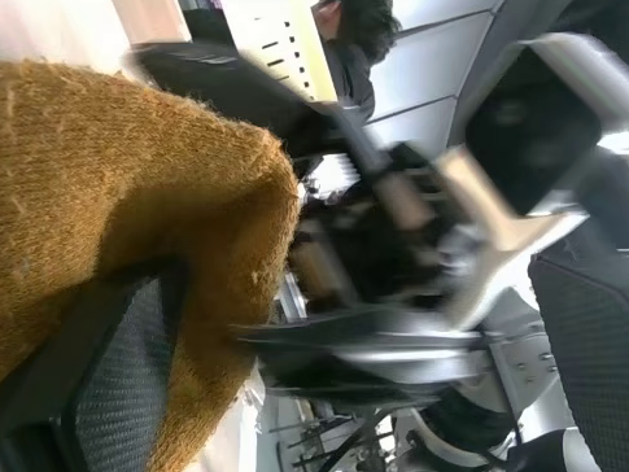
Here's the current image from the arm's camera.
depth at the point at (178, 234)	10.1 centimeters
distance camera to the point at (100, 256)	8.6 centimeters
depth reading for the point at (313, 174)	15.8 centimeters
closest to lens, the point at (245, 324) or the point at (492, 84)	the point at (245, 324)
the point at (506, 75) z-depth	14.2 centimeters
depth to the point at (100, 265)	8.7 centimeters
